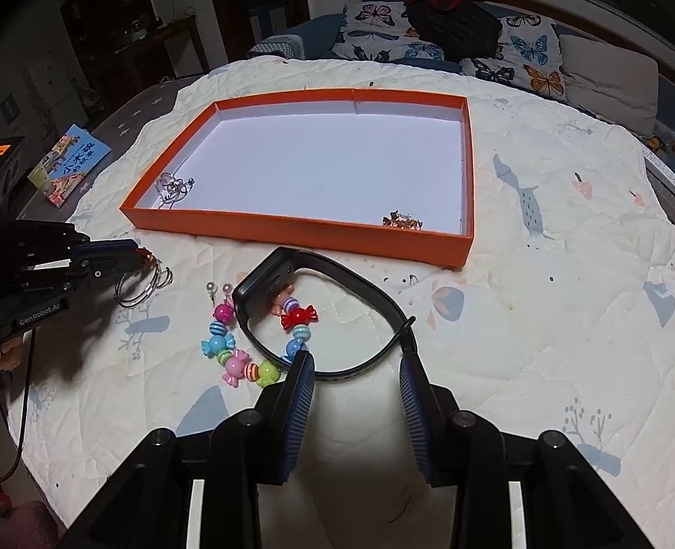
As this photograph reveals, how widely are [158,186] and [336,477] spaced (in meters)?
0.305

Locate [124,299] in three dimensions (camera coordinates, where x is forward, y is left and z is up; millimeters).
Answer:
(207, 175, -19)

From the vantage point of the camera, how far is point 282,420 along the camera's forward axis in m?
0.079

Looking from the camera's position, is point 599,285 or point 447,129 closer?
point 599,285

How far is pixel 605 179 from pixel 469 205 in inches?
7.99

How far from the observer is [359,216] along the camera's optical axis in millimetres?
213

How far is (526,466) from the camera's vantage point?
5.6cm

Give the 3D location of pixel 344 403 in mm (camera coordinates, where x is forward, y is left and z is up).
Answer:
(147, -3, -65)

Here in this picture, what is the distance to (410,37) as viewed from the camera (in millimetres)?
1175

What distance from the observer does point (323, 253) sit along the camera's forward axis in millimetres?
201

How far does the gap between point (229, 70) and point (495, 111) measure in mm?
425

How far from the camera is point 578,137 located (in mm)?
256

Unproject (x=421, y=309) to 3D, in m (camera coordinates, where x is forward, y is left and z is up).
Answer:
(0.170, -0.048, -0.020)

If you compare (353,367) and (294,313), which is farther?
(294,313)

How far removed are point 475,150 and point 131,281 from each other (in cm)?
32.2

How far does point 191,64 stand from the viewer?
2.148 metres

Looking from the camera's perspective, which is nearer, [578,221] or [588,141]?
[578,221]

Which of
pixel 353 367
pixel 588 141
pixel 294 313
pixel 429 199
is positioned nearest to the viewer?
pixel 353 367

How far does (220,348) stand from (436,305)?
129 millimetres

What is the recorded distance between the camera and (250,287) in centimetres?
15.5

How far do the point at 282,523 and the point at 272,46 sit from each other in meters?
1.501

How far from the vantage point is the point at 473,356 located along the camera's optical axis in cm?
15.1

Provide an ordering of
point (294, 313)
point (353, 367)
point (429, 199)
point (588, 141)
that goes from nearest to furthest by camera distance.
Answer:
point (353, 367), point (294, 313), point (429, 199), point (588, 141)
